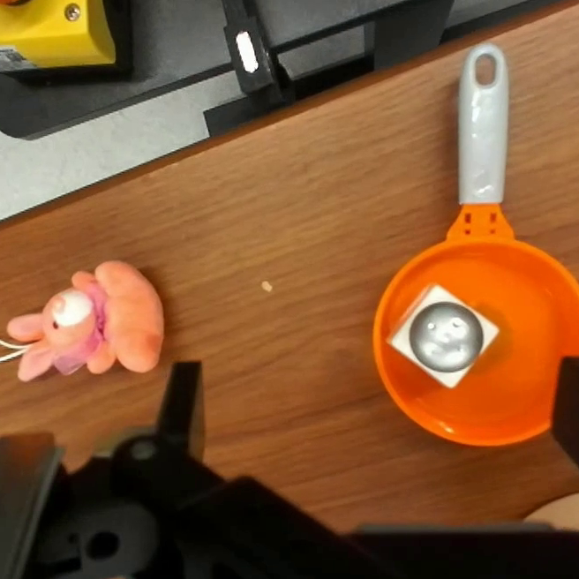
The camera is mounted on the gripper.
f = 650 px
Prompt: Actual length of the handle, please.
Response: It measures roughly 6.3 centimetres.

